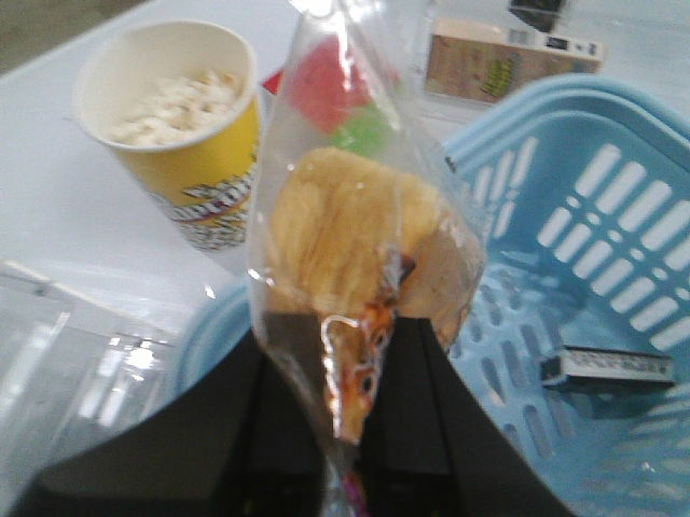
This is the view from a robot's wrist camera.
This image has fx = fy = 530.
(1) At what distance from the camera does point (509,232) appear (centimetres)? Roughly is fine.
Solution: Somewhere near 45 centimetres.
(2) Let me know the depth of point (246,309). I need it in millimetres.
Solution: Close to 269 millimetres.
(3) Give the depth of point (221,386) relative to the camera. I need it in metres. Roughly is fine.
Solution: Point (221,386) sits about 0.09 metres away.
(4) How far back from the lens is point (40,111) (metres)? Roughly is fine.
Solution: I'd estimate 0.59 metres.
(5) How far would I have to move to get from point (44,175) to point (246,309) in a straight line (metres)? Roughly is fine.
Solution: I get 0.39 metres.
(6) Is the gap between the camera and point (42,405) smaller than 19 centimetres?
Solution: No
